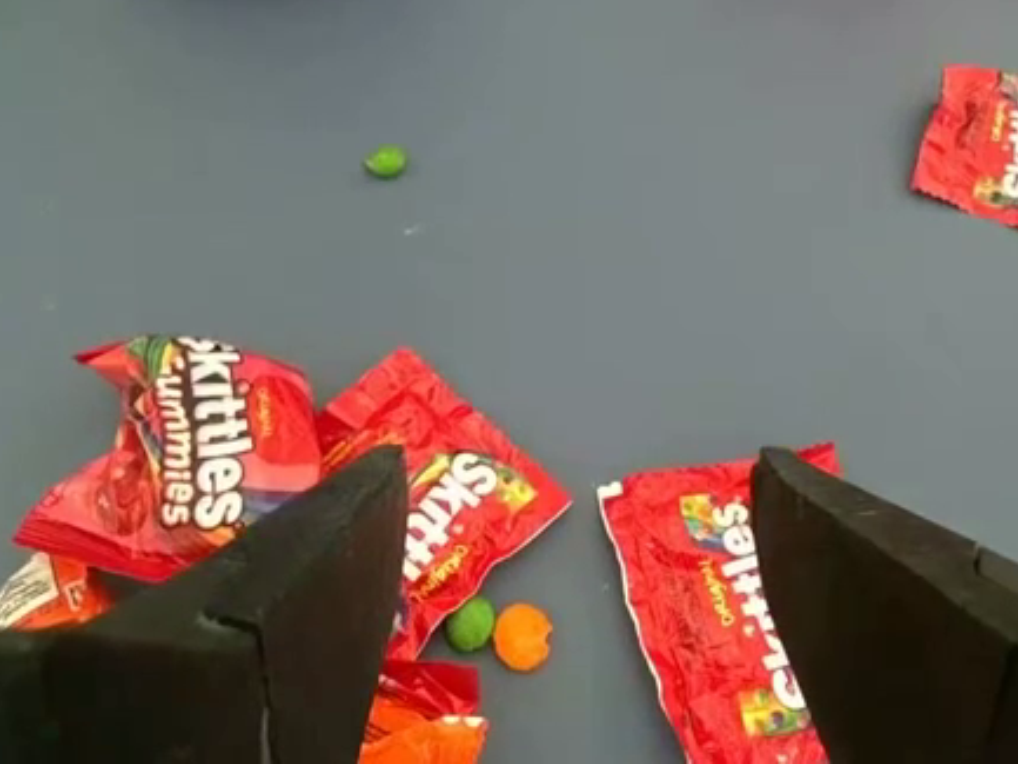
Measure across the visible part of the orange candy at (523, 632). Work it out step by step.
Real size ≈ 1.6 cm
Endpoints: (523, 605), (523, 671)
Size in pixels = 671 − 605 = 66 px
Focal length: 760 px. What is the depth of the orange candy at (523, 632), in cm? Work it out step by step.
Distance from the camera = focal length × real size / size in pixels = 760 × 1.6 / 66 = 18.4 cm
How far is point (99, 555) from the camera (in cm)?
18.1
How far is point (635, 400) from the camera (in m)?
0.24
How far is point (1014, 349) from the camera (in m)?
0.26
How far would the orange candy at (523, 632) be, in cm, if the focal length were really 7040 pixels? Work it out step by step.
Distance from the camera = focal length × real size / size in pixels = 7040 × 1.6 / 66 = 170.7 cm
